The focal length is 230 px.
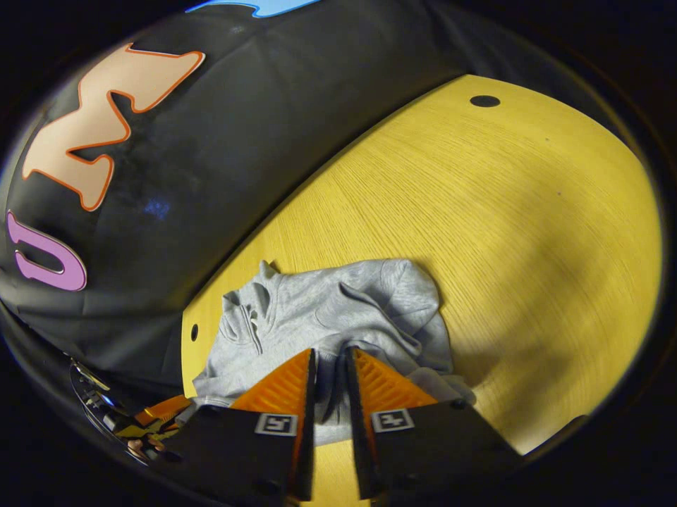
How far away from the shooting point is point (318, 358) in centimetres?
12.8

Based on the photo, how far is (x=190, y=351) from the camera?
0.47 m

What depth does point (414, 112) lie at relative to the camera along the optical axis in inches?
13.57

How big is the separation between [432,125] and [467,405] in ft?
1.35

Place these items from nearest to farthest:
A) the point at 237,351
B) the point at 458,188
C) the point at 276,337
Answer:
the point at 458,188
the point at 276,337
the point at 237,351

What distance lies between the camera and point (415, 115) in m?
0.34

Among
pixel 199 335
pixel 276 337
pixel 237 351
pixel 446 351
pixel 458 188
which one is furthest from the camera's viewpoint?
pixel 199 335

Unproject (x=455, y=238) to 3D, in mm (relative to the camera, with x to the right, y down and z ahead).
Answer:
(122, -18, 212)

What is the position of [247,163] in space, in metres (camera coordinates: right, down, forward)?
(-0.144, -0.166, 0.318)

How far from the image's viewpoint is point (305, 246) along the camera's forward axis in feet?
1.17

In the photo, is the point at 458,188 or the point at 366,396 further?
the point at 458,188

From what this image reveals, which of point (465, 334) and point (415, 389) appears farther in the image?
point (465, 334)

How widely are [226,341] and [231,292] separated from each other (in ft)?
0.37

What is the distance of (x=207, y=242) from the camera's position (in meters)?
0.41

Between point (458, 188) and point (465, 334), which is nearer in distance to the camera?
point (465, 334)

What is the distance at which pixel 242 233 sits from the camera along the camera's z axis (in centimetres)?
45.2

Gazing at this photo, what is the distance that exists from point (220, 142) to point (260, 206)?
0.544ft

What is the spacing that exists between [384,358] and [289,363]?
0.201 ft

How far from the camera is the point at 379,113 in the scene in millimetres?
336

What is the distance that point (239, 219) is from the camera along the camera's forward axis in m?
0.40

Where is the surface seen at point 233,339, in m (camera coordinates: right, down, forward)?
(-0.177, 0.166, 0.328)

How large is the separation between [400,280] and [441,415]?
0.491 ft

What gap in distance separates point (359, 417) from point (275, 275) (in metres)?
0.28
